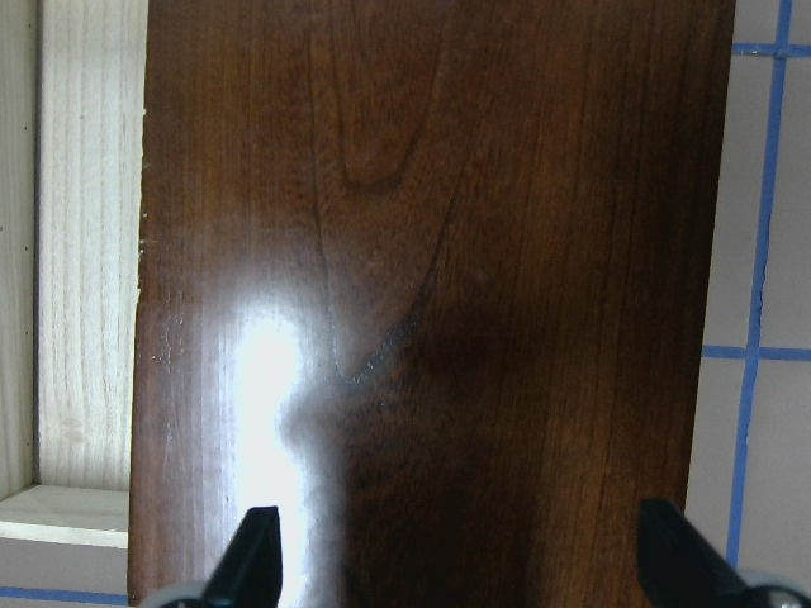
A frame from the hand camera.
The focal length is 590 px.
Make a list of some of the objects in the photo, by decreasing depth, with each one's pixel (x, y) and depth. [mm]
- light wooden box: [71, 71]; 353 mm
- dark brown wooden board: [423, 281]; 266 mm

